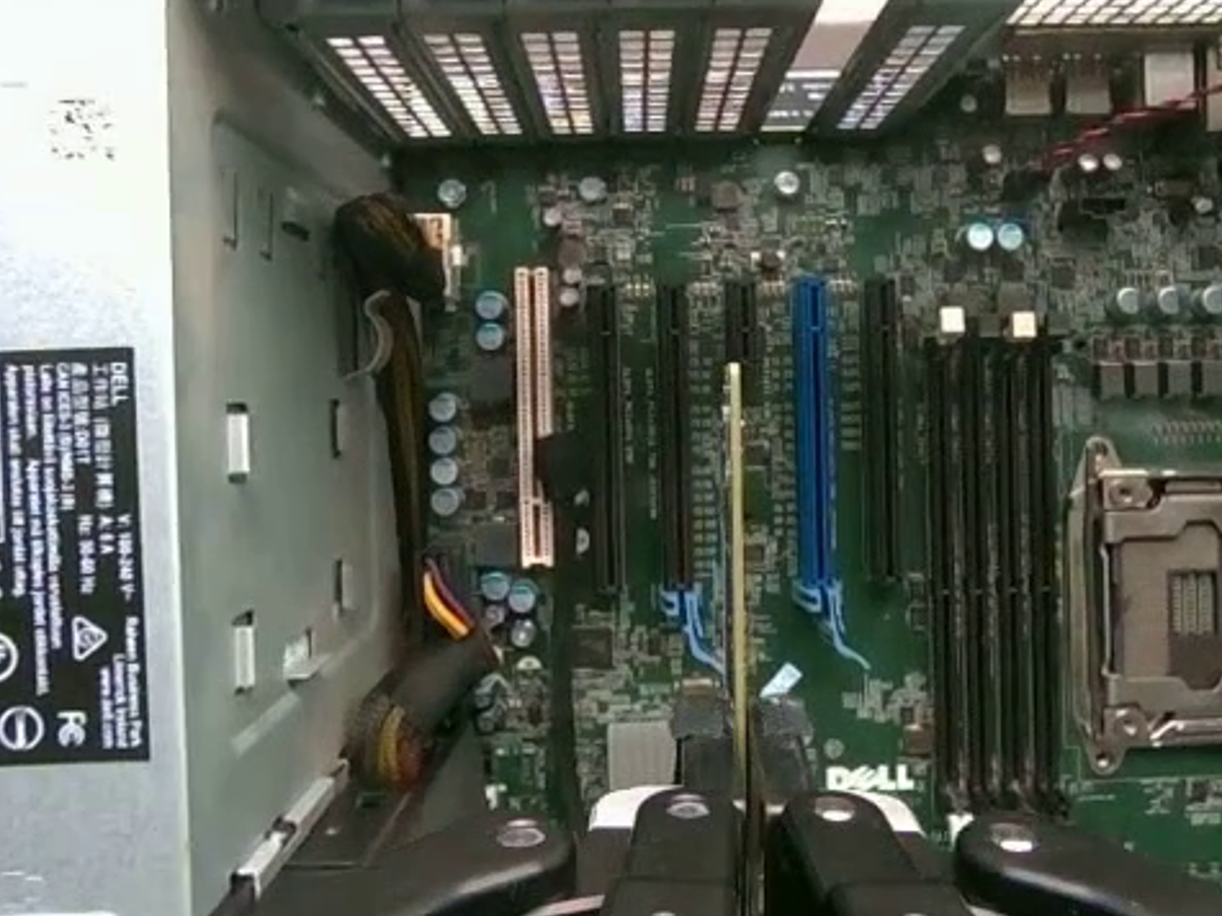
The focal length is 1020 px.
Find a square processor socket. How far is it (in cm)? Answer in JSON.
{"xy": [1189, 564], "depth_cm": 30.4}
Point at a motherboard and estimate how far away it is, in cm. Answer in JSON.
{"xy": [1027, 389], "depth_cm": 30.5}
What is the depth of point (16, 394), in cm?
15.5
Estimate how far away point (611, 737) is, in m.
0.29
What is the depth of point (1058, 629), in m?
0.30
